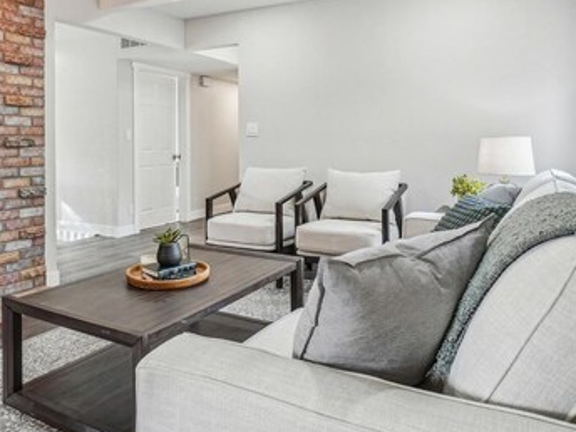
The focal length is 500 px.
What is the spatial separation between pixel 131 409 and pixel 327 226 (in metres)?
2.14

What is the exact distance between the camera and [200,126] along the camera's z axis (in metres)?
7.31

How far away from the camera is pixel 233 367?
95 centimetres

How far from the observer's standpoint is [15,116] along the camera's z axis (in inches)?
136

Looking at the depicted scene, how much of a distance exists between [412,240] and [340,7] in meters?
3.86

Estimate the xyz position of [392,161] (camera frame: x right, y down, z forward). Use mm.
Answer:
(915, -493, 4468)

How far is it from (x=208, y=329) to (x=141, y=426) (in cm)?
152

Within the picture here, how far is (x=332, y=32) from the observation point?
4605 millimetres

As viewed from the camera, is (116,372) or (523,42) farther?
(523,42)

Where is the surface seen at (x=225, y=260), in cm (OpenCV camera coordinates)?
(-33, 22, 260)

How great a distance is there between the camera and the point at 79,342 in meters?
2.64

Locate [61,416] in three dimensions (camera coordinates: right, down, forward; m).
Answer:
(-0.82, 0.72, 1.81)

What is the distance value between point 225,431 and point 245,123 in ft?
14.4

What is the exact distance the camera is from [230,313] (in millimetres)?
2927

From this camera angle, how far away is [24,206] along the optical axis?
11.7 feet

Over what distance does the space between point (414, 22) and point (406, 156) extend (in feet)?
3.79

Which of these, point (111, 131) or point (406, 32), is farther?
point (111, 131)

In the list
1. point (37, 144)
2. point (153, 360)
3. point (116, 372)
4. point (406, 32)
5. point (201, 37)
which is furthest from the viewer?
point (201, 37)

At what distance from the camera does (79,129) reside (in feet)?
19.8

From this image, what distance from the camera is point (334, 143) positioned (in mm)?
4697

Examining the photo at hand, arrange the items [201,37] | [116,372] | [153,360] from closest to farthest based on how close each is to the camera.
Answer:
[153,360] → [116,372] → [201,37]

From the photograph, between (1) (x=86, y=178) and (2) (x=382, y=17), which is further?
(1) (x=86, y=178)

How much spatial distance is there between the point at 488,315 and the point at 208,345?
54 cm
